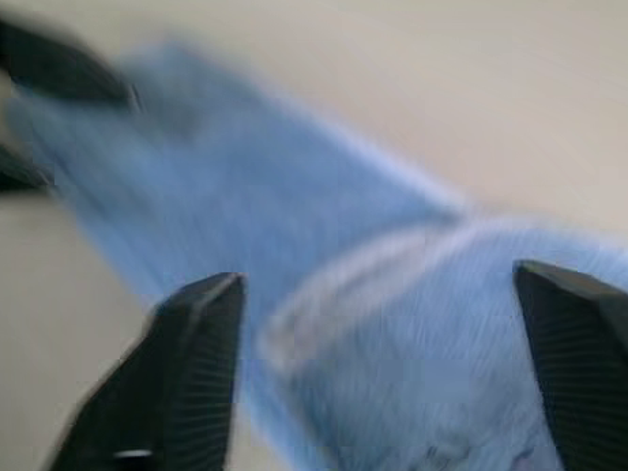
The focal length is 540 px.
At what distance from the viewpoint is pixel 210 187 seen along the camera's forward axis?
228mm

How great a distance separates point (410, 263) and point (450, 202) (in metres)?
0.039

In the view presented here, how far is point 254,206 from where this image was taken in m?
0.219

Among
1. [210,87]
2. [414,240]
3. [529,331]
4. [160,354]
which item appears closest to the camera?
[160,354]

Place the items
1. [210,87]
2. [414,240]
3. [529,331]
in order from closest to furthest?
1. [529,331]
2. [414,240]
3. [210,87]

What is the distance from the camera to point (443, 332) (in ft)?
0.554

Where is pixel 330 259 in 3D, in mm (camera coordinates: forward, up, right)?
(198, -9, 6)

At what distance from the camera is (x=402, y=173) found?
229mm

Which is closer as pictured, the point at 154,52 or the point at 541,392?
the point at 541,392

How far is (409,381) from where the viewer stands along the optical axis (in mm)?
158

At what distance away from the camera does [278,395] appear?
0.160 m

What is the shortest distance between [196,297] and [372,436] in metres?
0.086

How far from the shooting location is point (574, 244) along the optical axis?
190 mm

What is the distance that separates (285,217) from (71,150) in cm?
11.2

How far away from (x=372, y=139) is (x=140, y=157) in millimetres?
105

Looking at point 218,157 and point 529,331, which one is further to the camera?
point 218,157

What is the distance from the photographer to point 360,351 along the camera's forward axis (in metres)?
0.168

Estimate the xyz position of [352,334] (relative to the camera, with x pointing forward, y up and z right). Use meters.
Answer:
(0.173, -0.032, 0.012)

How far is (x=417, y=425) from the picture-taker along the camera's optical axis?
0.485 feet

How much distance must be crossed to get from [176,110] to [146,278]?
0.101 m

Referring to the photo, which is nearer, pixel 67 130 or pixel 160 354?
pixel 160 354

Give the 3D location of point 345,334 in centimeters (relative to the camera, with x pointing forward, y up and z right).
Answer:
(17.3, -3.2, 1.0)

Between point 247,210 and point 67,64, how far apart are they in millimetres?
98
